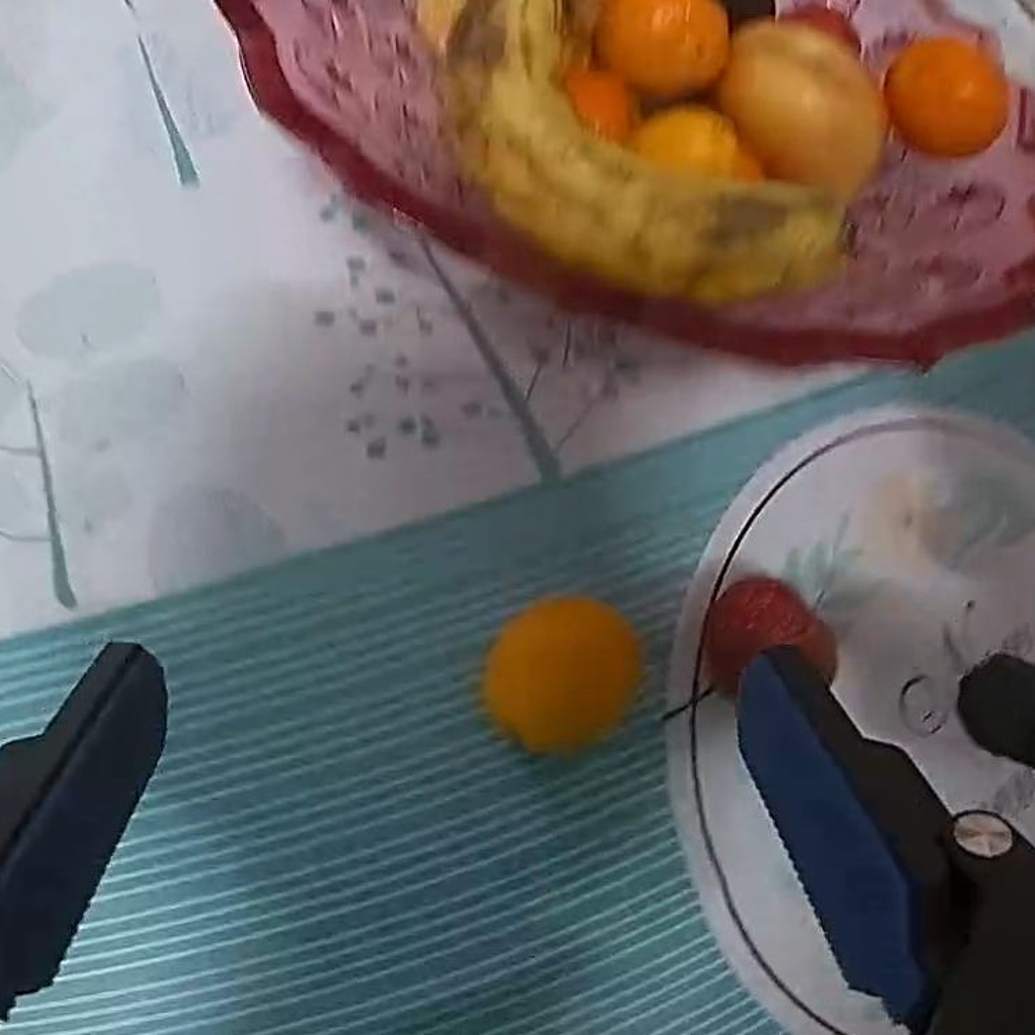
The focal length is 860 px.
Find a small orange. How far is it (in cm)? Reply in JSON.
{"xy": [563, 673], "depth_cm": 16.8}
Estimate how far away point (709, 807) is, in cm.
18.2
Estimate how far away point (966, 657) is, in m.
0.204
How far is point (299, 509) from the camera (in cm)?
21.0
